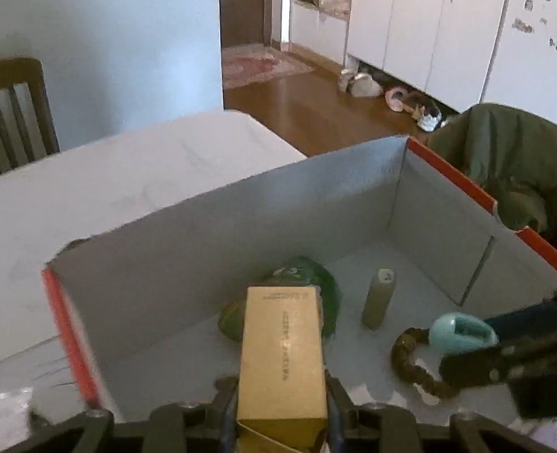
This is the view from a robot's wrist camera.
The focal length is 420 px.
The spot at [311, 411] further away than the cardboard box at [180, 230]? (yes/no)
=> No.
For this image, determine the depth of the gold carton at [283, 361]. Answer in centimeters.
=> 12.5
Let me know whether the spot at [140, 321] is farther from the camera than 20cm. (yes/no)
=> Yes.
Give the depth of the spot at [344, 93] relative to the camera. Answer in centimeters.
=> 207.9
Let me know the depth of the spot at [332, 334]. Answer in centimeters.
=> 29.3
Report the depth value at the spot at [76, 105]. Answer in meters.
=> 0.956
